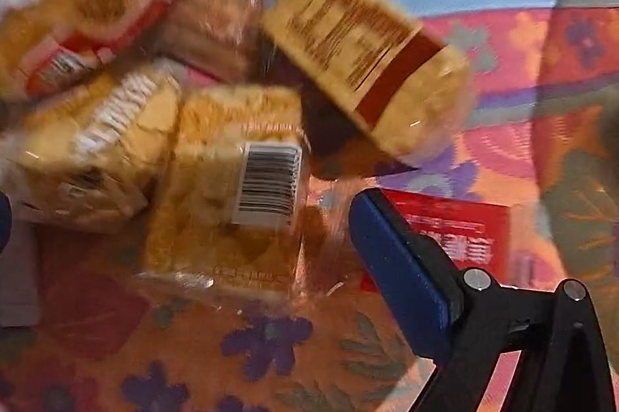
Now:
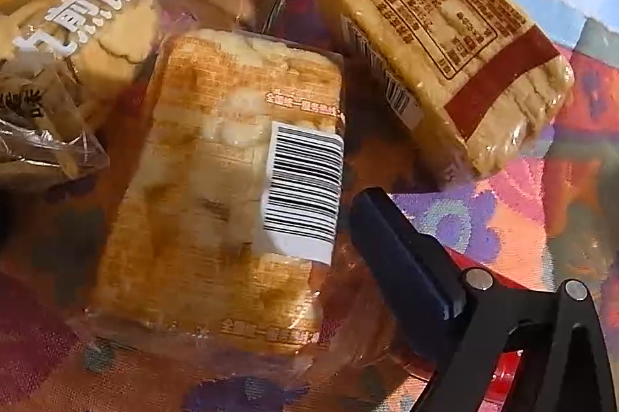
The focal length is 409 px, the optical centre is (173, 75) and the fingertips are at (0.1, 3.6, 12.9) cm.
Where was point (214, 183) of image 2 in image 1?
[212, 187]
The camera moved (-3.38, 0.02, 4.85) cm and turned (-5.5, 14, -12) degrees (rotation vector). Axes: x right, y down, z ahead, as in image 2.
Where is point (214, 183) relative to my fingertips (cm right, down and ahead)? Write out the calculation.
In image 1: (212, 187)
Lens distortion: small
With the camera's turn undone = (212, 187) rotated by (5.5, -14, 12) degrees = (92, 142)
Disparity in x = 92 - 214 = -122 px
Pixels from centre = 92 - 173 = -81 px
Depth = (focal length * move right - pixels from centre * move ahead) / disparity = (409 * (-3.38) - (-81) * 4.85) / (-122) = (-1382.42 - (-392.85)) / (-122) = -989.57 / (-122) = 8.1 cm
Right of the camera = (x - centre x) * depth / focal length = (214 - 173) * 8.1 / 409 = 0.8 cm
Down from the camera = (y - centre y) * depth / focal length = (183 - 75) * 8.1 / 409 = 2.1 cm
Offset = (right, down, depth) - fingertips = (0.8, 2.1, 8.1) - (0.1, 3.6, 12.9) = (0.7, -1.5, -4.8) cm
Would the fingertips close on that exact spot? no
